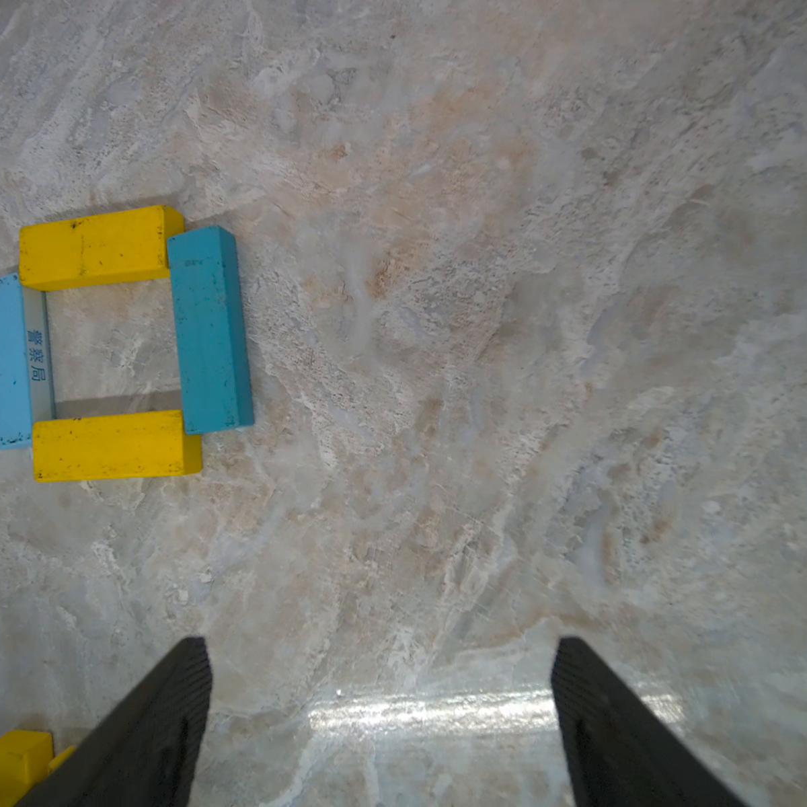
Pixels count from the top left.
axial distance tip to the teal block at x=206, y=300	14.8 cm
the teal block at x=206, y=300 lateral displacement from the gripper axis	Left 8.7 cm
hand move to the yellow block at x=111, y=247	Left 14.0 cm, then up 5.2 cm, then forward 17.2 cm
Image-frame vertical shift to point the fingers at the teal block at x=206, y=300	Up
